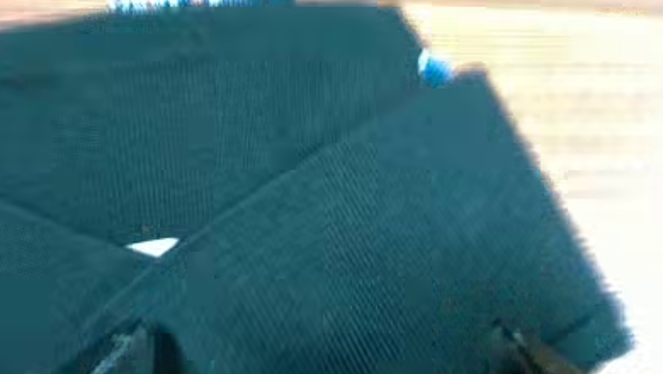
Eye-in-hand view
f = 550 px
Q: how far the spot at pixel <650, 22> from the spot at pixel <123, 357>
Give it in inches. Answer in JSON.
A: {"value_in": 12}
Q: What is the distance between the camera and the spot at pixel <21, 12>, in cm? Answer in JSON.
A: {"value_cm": 24}
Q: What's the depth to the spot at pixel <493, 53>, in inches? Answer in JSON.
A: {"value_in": 11}
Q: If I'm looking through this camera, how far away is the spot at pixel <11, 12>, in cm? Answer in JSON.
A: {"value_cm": 24}
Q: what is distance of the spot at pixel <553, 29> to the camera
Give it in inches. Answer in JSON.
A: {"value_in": 11}
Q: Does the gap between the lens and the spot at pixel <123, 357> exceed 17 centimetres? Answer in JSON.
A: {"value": false}
